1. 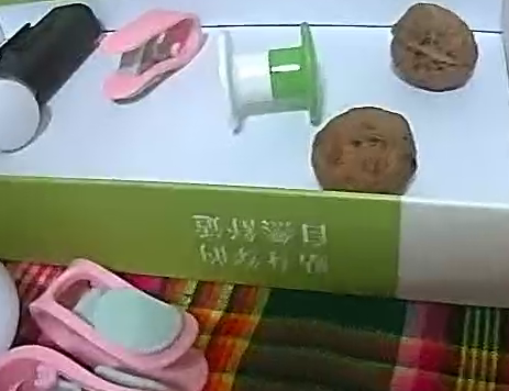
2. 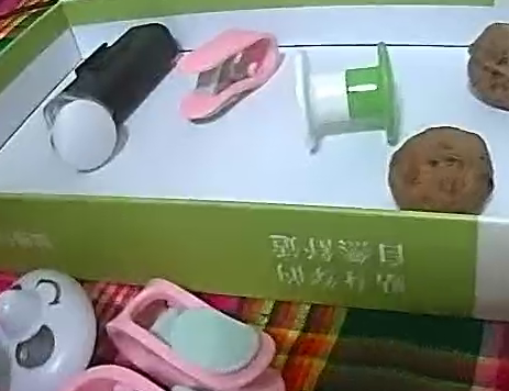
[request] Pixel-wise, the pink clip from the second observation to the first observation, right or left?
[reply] left
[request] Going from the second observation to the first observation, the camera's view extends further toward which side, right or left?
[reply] right
